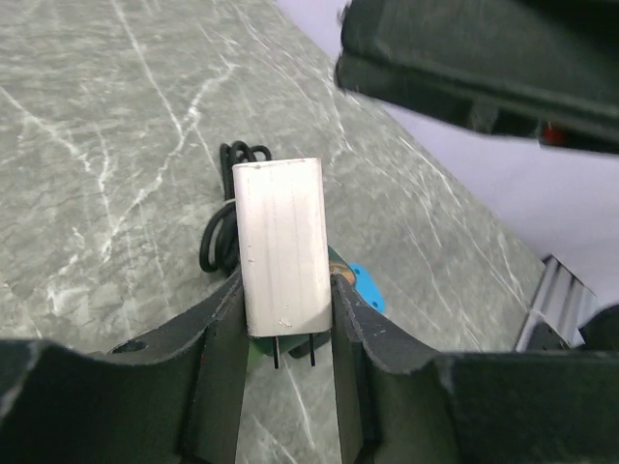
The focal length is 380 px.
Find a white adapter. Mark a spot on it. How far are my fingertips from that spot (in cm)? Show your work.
Where the fingertips would meet: at (293, 279), depth: about 14.9 cm
White adapter: at (280, 195), depth: about 11.7 cm
Forward = object depth - fingertip depth = 11.7 - 14.9 = -3.2 cm
Right of the fingertips: about -0.3 cm
Down from the fingertips: about -3.0 cm
Straight-line distance = sqrt(forward^2 + right^2 + down^2) = sqrt((-3.2)^2 + (-0.3)^2 + (-3.0)^2) = 4.4 cm
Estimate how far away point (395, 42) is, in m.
0.085
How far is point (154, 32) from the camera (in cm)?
48.3
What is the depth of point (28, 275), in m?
0.245
